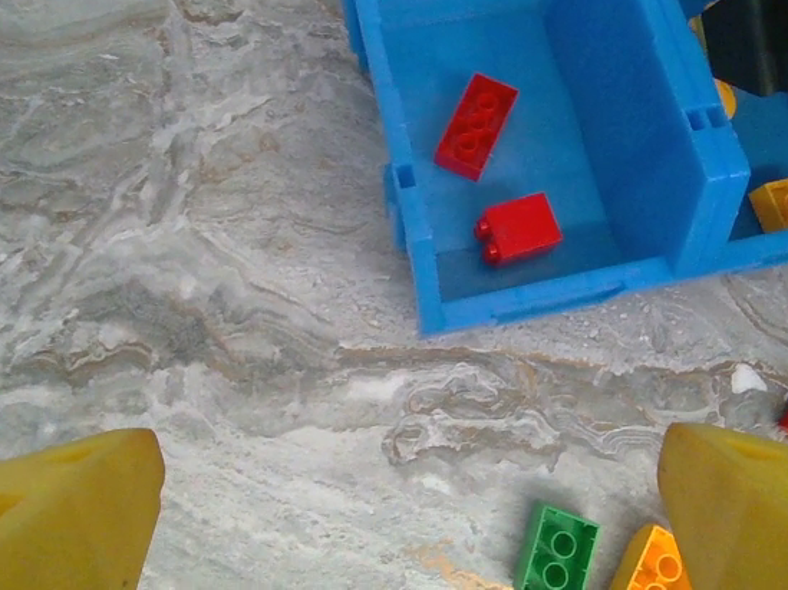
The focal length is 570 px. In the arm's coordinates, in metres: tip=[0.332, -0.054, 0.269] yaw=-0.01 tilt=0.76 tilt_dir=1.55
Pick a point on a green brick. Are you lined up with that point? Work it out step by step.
Green brick: at (560, 540)
Where the gripper would land if lowered straight down: (404, 439)
Gap right in the picture ≈ 0.086 m
Gap up in the picture ≈ -0.052 m
Picture right, in the arm's axes = (cos(yaw), sin(yaw)) = (cos(-0.01), sin(-0.01)) = (1.000, -0.010)
Picture up, in the arm's axes = (-sin(yaw), cos(yaw)) = (0.010, 1.000)
Move = gap right × picture right + gap up × picture up = 0.086 × (1.000, -0.010) + (-0.052) × (0.010, 1.000) = (0.085, -0.053) m
New position = tip + move = (0.332, -0.054) + (0.085, -0.053) = (0.417, -0.107) m
Distance to move = √(0.085² + (-0.053)²) = 0.100 m
Lined up (within 0.02 m)? 0.100 ≥ 0.02, so no
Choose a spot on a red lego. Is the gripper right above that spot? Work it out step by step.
Red lego: at (487, 102)
Where the gripper would land if lowered straight down: (404, 439)
Gap right in the picture ≈ 0.056 m
Gap up in the picture ≈ 0.212 m
Picture right, in the arm's axes = (cos(yaw), sin(yaw)) = (cos(-0.01), sin(-0.01)) = (1.000, -0.010)
Picture up, in the arm's axes = (-sin(yaw), cos(yaw)) = (0.010, 1.000)
Move = gap right × picture right + gap up × picture up = 0.056 × (1.000, -0.010) + 0.212 × (0.010, 1.000) = (0.058, 0.211) m
New position = tip + move = (0.332, -0.054) + (0.058, 0.211) = (0.390, 0.157) m
Distance to move = √(0.058² + 0.211²) = 0.219 m
Lined up (within 0.02 m)? 0.219 ≥ 0.02, so no
